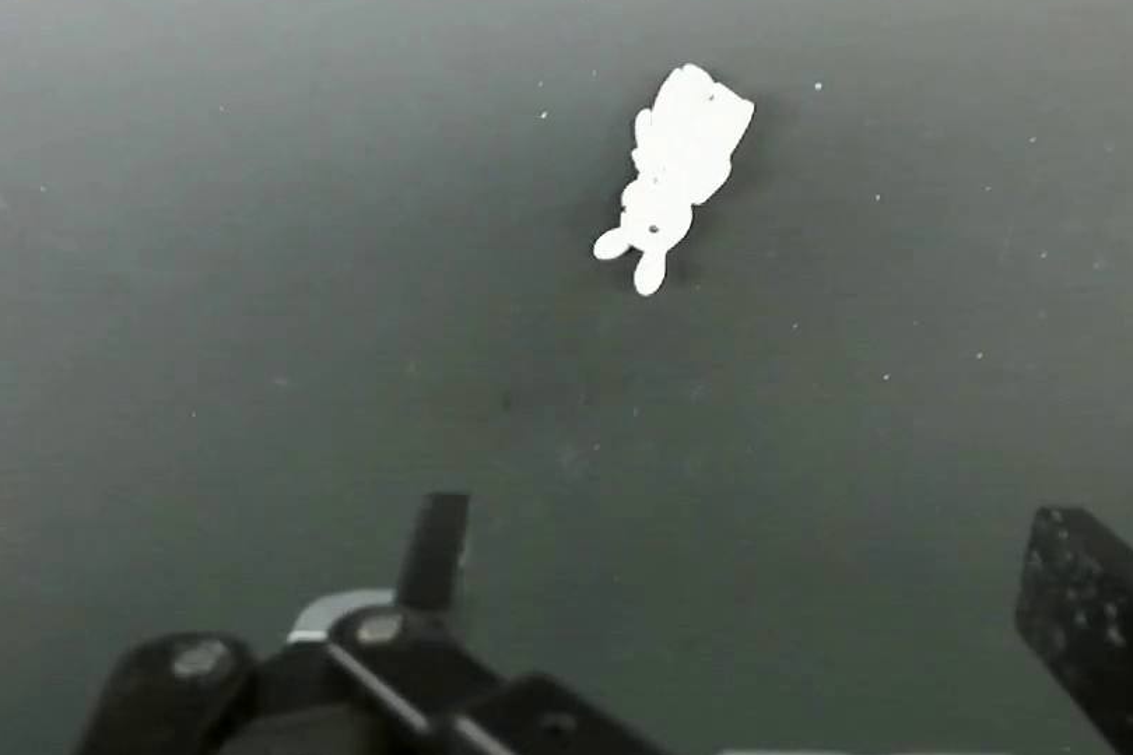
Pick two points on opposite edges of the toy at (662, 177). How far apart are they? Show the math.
Physical size ≈ 9.3 cm
Edges: (612, 259), (721, 84)
Size in the image = √((721 - 612)² + (259 - 84)²) = 206 px
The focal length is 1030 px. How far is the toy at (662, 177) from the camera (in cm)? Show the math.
Depth = focal length × physical size / size in the image = 1030 × 9.3 / 206 = 46.5 cm
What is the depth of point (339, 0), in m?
0.439
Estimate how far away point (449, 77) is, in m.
0.453
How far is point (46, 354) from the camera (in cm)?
52.3
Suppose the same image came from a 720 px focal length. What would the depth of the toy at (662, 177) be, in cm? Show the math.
Depth = focal length × physical size / size in the image = 720 × 9.3 / 206 = 32.5 cm
